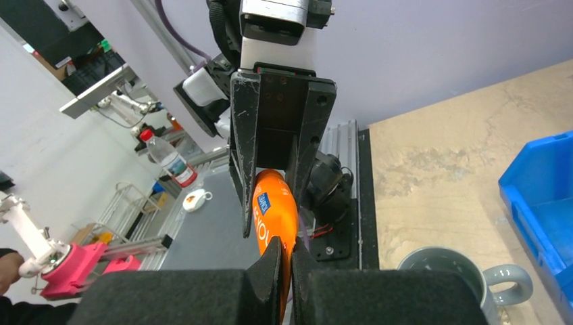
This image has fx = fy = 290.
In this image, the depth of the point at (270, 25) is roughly 19.5 cm.
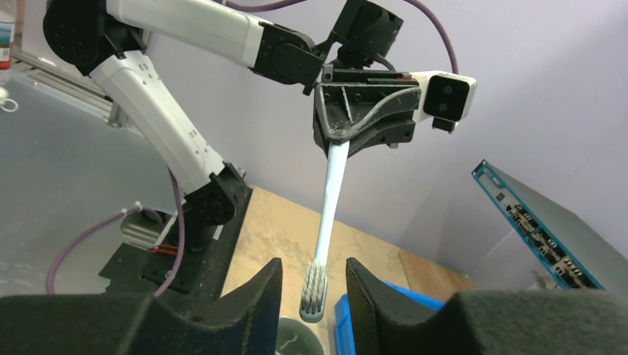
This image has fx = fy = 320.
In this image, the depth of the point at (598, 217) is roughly 72.6 cm.
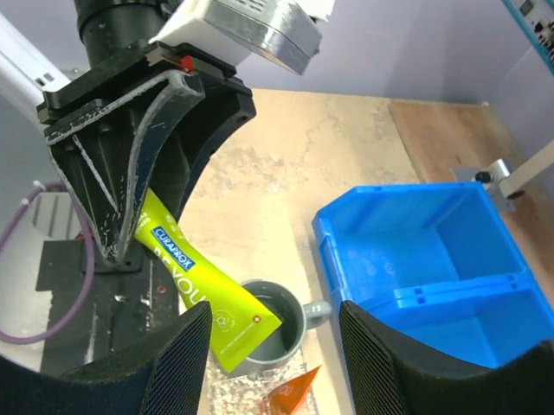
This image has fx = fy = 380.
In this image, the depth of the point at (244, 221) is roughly 55.0 cm.
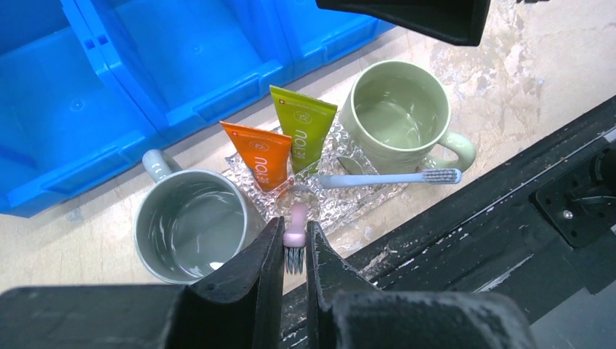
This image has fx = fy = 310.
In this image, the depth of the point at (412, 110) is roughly 33.6 cm.
